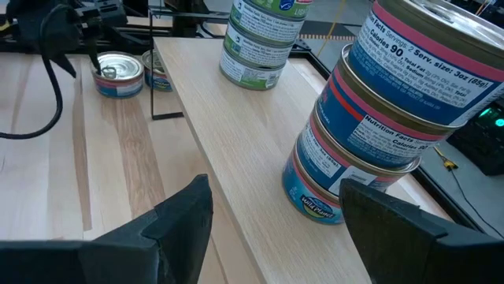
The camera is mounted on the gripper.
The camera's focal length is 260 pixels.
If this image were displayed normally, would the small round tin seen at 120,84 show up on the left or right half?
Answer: Left
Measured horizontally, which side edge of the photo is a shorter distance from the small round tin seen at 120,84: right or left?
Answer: Left
